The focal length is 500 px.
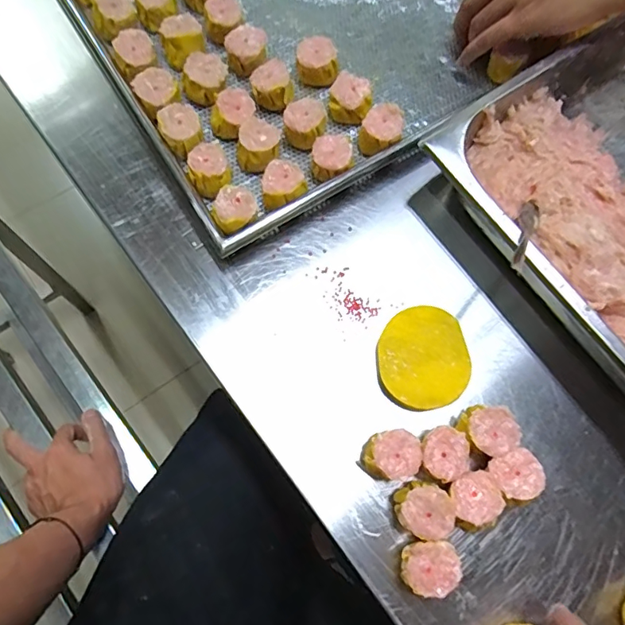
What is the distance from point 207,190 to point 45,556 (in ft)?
1.069

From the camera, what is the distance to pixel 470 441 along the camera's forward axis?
0.366 m

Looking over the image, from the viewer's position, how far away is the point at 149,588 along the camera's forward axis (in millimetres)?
415

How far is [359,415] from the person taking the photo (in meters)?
0.410

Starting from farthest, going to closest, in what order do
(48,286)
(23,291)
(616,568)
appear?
(48,286) > (23,291) > (616,568)

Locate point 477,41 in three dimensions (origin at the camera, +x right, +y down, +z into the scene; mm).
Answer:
(150, -246, 455)

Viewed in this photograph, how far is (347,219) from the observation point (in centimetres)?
45.2

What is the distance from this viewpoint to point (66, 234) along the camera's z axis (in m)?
1.378

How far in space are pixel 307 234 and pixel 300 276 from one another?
40 millimetres

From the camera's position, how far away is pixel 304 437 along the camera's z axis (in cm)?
40.8

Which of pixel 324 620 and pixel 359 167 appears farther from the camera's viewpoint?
pixel 324 620

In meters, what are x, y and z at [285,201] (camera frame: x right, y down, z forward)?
(-0.023, -0.093, 0.419)

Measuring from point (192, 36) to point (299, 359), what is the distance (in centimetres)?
31.3

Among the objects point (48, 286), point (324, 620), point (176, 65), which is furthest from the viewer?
point (48, 286)

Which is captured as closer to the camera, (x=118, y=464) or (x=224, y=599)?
(x=224, y=599)

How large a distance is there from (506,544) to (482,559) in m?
0.022

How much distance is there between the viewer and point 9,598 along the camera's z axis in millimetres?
355

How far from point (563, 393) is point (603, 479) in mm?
71

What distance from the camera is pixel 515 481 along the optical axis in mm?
360

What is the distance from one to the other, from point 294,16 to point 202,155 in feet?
0.688

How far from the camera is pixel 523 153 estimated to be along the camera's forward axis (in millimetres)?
431

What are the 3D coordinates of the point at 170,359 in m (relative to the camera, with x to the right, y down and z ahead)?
(-0.400, 0.131, 1.408)
